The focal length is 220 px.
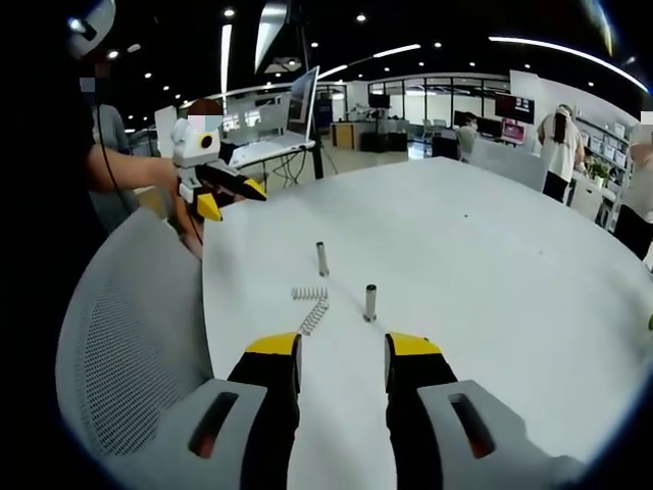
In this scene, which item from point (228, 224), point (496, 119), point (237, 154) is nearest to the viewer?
point (228, 224)

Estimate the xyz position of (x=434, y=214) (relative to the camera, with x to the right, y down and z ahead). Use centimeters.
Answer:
(23.4, -5.9, 48.2)

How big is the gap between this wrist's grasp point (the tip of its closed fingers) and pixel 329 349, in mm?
120

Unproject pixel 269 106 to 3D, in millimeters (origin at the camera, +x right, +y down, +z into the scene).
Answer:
(-1752, -3481, 4714)

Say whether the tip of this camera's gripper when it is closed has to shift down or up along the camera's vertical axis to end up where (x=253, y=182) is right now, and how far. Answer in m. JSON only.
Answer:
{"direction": "up", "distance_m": 0.153}

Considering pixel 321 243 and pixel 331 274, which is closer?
pixel 321 243

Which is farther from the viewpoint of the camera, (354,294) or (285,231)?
(285,231)

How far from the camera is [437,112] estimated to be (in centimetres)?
472.1

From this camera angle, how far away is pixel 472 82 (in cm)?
366.6

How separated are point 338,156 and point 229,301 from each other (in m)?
4.88

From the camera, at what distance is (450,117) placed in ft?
14.93

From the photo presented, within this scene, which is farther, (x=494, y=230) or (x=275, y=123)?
(x=275, y=123)

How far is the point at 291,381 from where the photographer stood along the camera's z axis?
6.9 centimetres

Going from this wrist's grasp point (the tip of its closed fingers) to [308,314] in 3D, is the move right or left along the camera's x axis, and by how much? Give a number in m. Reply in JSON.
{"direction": "left", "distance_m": 0.041}

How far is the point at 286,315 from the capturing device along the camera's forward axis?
0.888 feet

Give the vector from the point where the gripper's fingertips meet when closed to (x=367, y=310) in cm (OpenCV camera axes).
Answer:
(3.3, 2.4, 12.2)

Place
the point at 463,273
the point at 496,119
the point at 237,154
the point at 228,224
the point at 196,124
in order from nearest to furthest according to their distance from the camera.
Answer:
the point at 196,124, the point at 463,273, the point at 228,224, the point at 237,154, the point at 496,119

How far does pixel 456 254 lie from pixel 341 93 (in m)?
6.44

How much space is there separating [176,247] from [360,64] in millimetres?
6782

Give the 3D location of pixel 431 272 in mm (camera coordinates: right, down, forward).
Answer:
(151, 52, 320)

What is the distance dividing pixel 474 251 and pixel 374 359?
284mm

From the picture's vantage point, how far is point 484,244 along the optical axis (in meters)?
0.37

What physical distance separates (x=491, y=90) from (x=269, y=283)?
6.48 m

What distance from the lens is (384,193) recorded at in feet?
2.01

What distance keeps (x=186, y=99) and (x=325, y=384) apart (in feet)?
22.19

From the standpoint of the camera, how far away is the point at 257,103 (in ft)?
15.46

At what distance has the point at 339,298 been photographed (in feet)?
0.96
